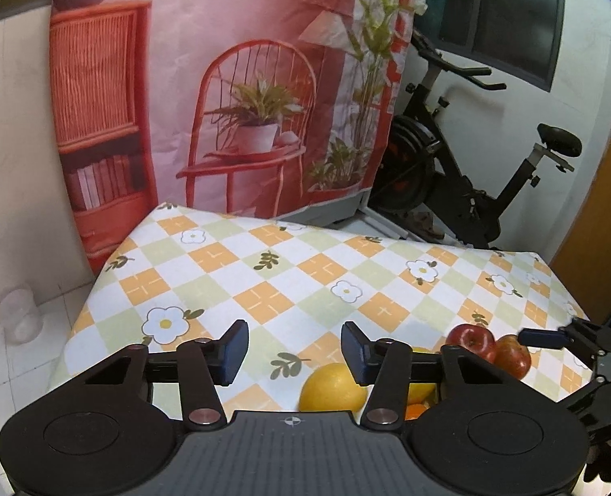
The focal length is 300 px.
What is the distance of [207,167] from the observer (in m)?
0.785

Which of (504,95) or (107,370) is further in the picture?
(504,95)

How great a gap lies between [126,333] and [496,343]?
1.479 ft

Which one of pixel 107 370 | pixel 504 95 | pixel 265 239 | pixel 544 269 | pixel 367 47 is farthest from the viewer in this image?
pixel 504 95

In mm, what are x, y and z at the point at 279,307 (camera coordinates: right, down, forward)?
(-34, 76, 383)

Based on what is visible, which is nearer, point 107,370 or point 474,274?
point 107,370

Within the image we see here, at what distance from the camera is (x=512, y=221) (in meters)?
1.277

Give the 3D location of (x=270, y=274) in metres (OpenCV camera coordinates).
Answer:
(-0.050, 0.038, 0.428)

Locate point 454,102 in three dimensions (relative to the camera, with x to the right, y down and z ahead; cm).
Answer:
(78.4, -76.5, 131.6)

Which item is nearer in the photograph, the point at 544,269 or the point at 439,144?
the point at 544,269

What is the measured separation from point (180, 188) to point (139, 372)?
2.509ft

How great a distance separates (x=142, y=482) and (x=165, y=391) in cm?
27.3

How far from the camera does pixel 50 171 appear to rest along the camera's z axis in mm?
635

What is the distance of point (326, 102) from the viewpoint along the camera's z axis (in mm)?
946

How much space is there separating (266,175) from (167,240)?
552 millimetres

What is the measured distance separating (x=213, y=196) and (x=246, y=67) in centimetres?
38.2

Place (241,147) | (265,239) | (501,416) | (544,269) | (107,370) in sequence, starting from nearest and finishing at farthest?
(501,416)
(107,370)
(265,239)
(544,269)
(241,147)

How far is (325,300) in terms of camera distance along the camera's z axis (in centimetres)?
40.5

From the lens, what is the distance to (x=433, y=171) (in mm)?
1289

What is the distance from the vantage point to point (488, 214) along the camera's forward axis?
113.4 cm

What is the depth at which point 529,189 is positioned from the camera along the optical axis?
1.160 metres

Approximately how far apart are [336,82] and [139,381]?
1.054m

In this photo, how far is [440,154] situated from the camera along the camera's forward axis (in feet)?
4.080
